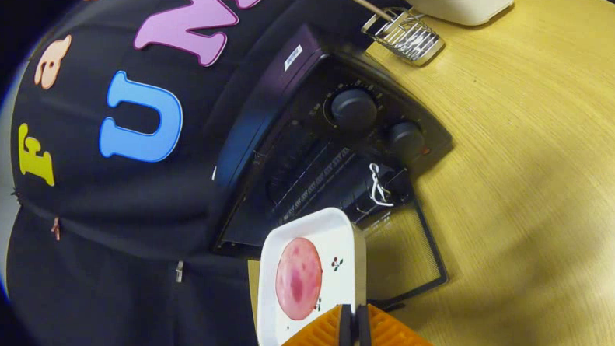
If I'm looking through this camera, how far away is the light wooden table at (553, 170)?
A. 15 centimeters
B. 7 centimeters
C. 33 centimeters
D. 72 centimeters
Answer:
A
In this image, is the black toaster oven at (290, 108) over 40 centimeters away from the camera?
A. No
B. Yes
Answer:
A
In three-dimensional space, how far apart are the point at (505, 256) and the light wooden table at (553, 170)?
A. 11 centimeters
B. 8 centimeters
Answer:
A
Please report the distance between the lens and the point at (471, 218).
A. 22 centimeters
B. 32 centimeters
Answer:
A
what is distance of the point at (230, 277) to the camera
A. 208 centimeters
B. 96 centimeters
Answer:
B
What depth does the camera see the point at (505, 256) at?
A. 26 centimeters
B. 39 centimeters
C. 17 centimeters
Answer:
C
